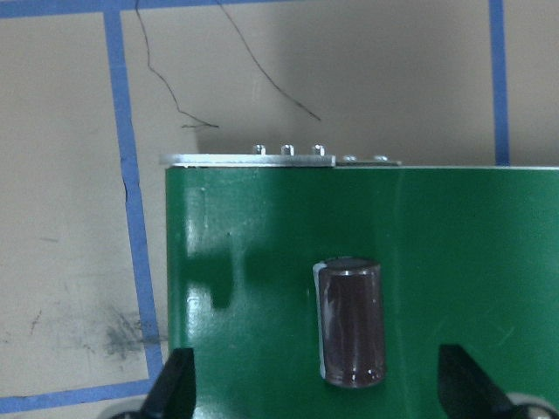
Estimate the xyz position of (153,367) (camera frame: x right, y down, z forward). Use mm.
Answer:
(-85, 104, 263)

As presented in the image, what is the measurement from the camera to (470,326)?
20.7 centimetres

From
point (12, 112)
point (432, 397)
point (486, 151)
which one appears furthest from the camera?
point (486, 151)

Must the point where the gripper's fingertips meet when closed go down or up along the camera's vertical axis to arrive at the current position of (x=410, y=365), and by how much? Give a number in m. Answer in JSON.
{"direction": "down", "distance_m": 0.021}

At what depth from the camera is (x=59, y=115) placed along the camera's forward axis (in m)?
0.245

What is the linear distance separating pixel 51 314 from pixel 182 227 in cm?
13.2

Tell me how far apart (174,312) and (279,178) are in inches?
3.21

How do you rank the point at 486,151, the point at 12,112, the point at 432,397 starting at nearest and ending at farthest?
the point at 432,397 → the point at 12,112 → the point at 486,151

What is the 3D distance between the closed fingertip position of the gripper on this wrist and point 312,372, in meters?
0.046

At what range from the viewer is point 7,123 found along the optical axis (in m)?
0.243

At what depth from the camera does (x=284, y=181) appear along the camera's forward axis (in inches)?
7.51

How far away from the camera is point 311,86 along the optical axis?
0.257m

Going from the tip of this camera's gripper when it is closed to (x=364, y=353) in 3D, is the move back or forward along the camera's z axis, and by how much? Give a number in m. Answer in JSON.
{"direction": "forward", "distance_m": 0.023}

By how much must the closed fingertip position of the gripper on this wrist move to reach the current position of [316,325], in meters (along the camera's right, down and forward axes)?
(0.005, -0.001, 0.039)

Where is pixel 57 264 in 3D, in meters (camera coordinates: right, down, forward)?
(-0.141, 0.035, 0.252)

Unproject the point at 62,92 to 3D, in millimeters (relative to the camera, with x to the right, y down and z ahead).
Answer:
(-134, -71, 244)

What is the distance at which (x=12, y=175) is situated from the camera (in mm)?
246

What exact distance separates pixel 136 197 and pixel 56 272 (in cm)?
6.9

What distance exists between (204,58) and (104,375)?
213mm

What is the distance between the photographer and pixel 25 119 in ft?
0.799

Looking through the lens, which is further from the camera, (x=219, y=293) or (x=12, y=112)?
(x=12, y=112)

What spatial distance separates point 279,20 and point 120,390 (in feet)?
0.847

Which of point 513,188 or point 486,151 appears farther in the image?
point 486,151

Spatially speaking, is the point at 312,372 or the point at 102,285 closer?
the point at 312,372

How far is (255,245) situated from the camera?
19.3 cm

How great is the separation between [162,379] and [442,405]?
0.320 ft

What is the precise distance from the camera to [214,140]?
0.255 m
